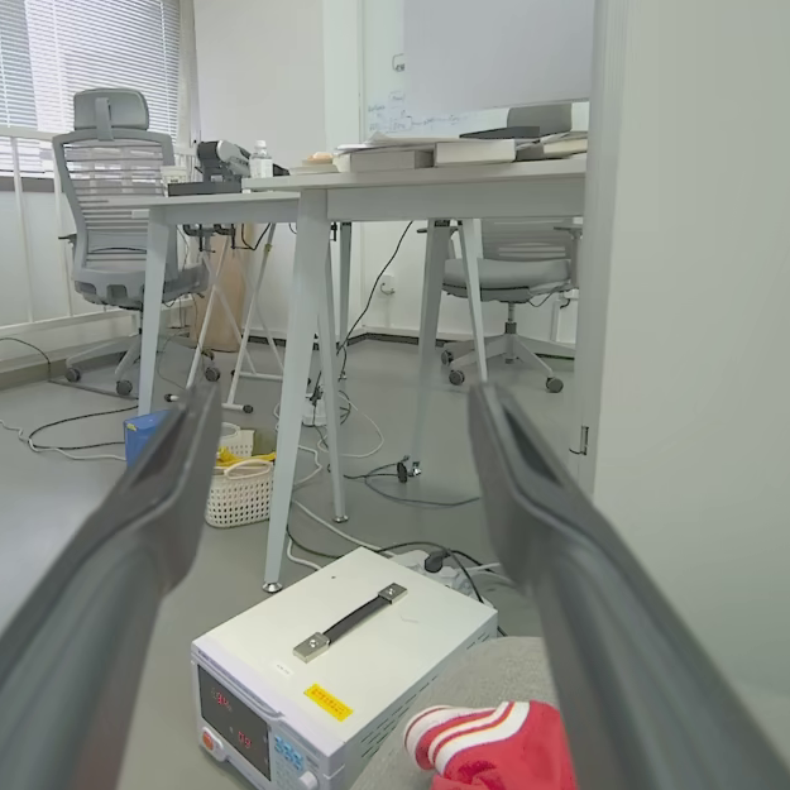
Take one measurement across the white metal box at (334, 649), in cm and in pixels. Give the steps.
Actual span ≈ 36.1 cm
Opposite edges: (228, 767), (411, 566)
Span in the image = √((411 - 228)² + (767 - 566)²) = 272 px
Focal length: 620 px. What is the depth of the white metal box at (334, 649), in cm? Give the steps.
Distance = focal length × actual span / span in the image = 620 × 36.1 / 272 = 82.3 cm
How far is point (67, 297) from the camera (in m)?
2.887
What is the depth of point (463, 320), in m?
3.074
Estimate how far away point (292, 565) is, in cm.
127.0
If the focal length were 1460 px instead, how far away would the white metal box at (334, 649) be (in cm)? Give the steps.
Distance = focal length × actual span / span in the image = 1460 × 36.1 / 272 = 193.8 cm
